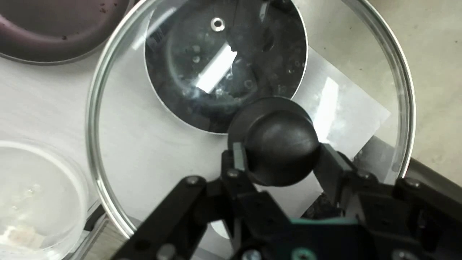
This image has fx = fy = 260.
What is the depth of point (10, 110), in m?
0.48
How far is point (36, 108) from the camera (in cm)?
48.8
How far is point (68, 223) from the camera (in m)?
0.52
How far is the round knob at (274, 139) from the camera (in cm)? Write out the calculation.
True size ~ 5.8 cm
Opposite edges: (248, 105), (303, 178)
Size in pixels = sqrt((303 - 248)**2 + (178 - 105)**2) = 91 px
Depth = focal length * true size / size in pixels = 260 * 5.8 / 91 = 16.6 cm
